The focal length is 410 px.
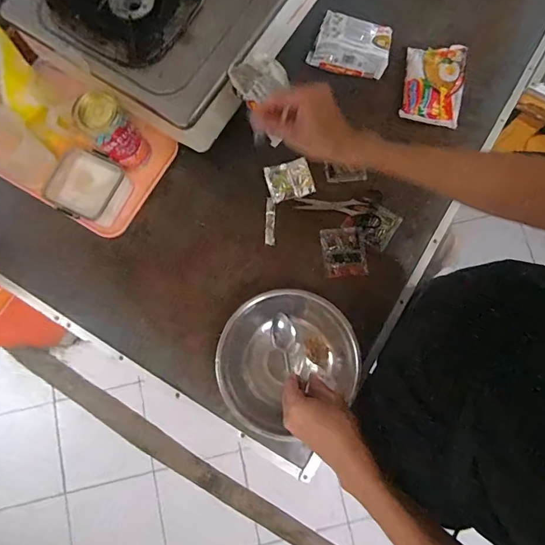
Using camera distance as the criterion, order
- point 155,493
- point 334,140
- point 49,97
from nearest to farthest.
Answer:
point 334,140 < point 49,97 < point 155,493

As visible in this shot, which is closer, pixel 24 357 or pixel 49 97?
pixel 49 97

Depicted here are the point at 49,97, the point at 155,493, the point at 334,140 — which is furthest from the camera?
the point at 155,493

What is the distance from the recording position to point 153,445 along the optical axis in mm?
1446

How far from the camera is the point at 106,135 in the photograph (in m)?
0.61

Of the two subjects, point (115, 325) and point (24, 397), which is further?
point (24, 397)

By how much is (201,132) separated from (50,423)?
126.7 centimetres

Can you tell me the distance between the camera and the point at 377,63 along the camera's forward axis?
2.427 ft

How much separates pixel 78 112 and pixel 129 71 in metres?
0.11

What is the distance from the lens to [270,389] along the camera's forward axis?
66.5 cm

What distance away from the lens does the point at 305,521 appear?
4.657 ft

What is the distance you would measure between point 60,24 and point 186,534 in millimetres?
1478

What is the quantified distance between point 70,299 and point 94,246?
0.10 m

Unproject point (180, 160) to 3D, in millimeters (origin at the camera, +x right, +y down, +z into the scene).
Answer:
(-168, -208, 744)

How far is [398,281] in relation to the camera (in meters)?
0.71

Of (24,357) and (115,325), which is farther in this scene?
(24,357)

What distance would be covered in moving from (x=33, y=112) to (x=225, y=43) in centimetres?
32.7

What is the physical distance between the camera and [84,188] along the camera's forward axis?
2.228 ft

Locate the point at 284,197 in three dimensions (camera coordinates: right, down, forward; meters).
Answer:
(0.022, -0.136, 0.724)

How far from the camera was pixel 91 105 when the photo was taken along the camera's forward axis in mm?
599

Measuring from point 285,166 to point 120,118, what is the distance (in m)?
0.28

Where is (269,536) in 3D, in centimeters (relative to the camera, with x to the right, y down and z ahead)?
(-0.7, 87.7, 140.0)

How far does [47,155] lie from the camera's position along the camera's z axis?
27.61 inches
